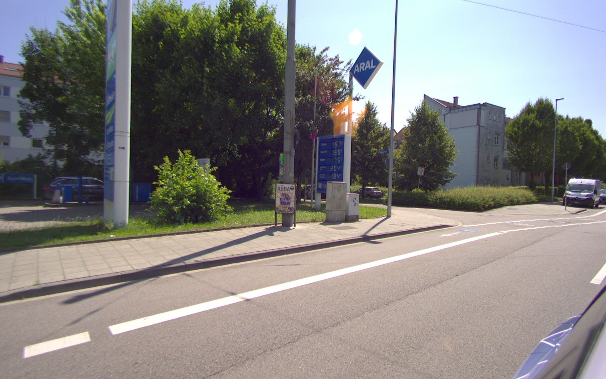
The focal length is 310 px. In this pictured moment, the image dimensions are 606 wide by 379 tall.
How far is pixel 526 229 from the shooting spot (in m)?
11.5

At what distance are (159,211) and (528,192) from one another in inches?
1176

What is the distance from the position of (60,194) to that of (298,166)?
12.4 metres

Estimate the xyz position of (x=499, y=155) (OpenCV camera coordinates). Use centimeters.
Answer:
(2544, -376, 3983)

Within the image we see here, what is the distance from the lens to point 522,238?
9.38 m

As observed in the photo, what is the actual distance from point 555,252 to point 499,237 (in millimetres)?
2271

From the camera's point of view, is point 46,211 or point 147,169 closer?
point 46,211

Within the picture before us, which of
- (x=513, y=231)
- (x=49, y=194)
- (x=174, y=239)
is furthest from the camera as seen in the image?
(x=49, y=194)

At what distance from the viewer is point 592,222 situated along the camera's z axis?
46.5 ft

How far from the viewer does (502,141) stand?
40314mm

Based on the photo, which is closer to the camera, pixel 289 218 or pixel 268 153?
pixel 289 218

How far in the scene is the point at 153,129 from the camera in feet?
58.8

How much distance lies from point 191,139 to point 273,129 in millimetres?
4346

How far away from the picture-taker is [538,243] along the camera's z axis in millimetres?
8373

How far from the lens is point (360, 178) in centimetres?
3766

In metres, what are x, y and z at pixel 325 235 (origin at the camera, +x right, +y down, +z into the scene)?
(0.72, 1.30, 8.45)

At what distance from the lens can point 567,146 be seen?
35.0 meters

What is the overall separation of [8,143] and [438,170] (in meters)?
46.9

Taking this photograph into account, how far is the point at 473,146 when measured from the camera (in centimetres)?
3805

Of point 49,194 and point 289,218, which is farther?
point 49,194

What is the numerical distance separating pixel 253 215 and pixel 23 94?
2103 centimetres

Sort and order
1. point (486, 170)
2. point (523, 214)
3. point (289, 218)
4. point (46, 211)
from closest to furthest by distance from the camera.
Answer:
point (289, 218) → point (46, 211) → point (523, 214) → point (486, 170)

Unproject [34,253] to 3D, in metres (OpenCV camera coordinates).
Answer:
(-4.85, 1.19, 5.74)
